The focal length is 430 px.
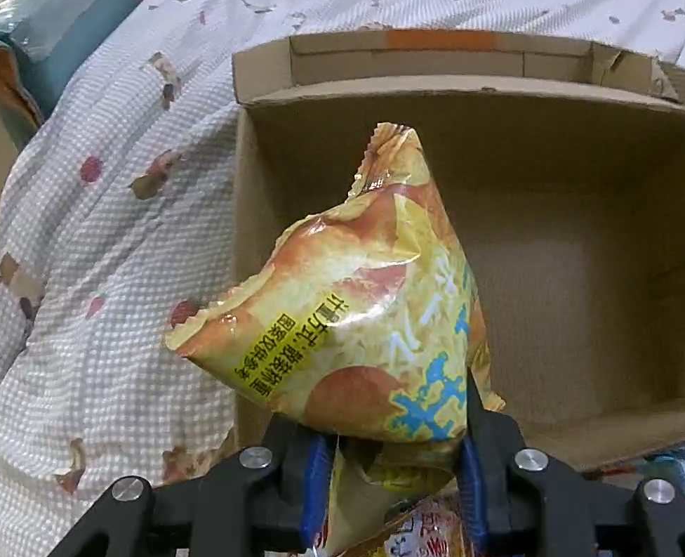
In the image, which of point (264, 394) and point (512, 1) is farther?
point (512, 1)

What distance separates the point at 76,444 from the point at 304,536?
273 millimetres

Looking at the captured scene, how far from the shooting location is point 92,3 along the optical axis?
15.67 inches

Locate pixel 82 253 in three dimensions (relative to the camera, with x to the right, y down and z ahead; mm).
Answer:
(-227, -20, 327)

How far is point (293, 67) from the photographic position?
1.132 ft

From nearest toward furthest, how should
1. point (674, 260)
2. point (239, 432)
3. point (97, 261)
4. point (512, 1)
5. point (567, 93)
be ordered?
point (239, 432) → point (567, 93) → point (674, 260) → point (97, 261) → point (512, 1)

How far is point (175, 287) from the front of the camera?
12.26 inches

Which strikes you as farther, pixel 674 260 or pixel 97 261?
pixel 97 261

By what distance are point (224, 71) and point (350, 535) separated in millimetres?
446

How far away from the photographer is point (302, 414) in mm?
82

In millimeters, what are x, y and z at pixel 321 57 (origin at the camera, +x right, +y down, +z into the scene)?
(-22, -191, 342)

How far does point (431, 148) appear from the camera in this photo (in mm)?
241

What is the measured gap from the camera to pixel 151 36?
1.411 ft

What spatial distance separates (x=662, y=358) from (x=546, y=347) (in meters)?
0.094

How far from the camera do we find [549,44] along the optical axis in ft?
1.055

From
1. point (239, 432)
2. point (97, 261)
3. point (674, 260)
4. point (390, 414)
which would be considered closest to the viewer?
point (390, 414)

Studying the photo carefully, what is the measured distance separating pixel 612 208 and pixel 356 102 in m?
0.211

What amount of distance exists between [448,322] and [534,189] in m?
0.236

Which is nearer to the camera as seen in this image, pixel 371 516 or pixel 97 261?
pixel 371 516

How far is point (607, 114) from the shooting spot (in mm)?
197

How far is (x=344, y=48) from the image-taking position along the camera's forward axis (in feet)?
1.105

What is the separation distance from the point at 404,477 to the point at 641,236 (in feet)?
0.924

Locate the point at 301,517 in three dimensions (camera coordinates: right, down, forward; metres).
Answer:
(-0.008, 0.043, 0.069)
